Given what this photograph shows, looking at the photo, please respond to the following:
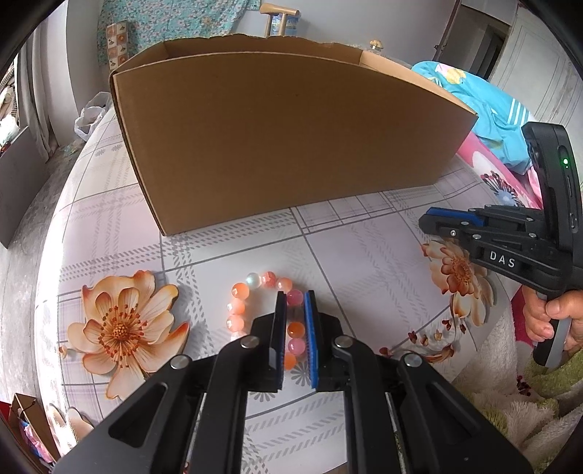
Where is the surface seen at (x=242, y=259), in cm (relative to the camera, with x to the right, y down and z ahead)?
(-3.2, 0.9, 14.2)

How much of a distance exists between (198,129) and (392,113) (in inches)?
4.62

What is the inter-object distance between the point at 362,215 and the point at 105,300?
0.205 meters

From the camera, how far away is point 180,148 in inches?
3.60

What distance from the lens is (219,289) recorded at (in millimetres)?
128

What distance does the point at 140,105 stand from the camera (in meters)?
0.064

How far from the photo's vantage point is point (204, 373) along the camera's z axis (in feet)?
0.208

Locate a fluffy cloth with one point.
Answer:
(510, 401)

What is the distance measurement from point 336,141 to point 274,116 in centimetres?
4.6

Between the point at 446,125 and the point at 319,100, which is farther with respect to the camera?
the point at 446,125

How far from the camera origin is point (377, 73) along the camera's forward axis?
0.087 metres

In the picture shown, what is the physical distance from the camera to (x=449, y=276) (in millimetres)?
162

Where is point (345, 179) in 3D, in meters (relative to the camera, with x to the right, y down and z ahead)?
(0.042, -0.051, 0.166)

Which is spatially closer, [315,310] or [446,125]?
[315,310]

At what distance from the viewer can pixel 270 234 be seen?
15.6 cm

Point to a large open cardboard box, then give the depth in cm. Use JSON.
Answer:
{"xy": [284, 146], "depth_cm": 11.7}

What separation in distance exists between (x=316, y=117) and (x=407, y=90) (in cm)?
6.5

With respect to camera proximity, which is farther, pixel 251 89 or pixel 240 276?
pixel 240 276

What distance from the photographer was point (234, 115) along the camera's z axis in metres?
0.089
